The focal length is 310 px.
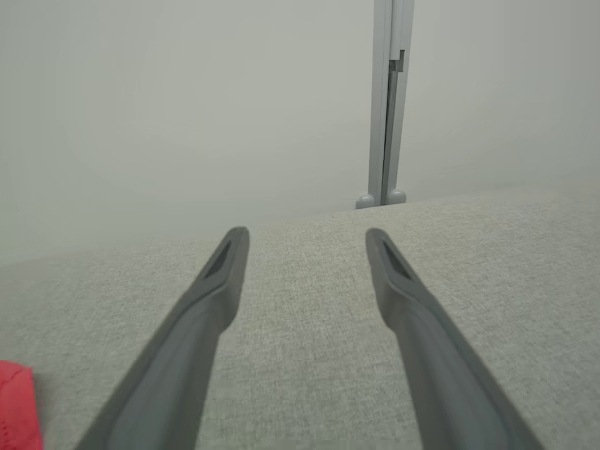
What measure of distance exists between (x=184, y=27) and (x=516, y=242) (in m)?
0.50

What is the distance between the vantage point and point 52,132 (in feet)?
1.59

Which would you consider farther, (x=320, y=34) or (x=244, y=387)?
(x=320, y=34)

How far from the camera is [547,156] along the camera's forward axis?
24.59 inches

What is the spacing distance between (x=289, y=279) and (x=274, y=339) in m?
0.05

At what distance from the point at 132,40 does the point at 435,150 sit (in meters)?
0.55

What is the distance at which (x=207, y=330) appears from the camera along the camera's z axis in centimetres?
7.3

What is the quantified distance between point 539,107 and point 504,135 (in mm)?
86

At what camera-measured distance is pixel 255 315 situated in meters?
0.19

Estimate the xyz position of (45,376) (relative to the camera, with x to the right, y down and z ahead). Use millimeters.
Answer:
(-135, 80, 164)

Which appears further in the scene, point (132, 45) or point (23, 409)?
point (132, 45)

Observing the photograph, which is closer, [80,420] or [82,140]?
[80,420]

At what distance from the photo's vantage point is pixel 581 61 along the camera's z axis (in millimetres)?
531

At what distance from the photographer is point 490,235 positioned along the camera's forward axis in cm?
24.0

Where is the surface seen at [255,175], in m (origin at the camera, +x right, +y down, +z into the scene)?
(-0.081, -0.090, 0.561)

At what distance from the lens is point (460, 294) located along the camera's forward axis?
0.18m

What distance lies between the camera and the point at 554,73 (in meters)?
0.54

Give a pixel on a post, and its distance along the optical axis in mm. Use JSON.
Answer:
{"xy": [388, 106], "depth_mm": 548}
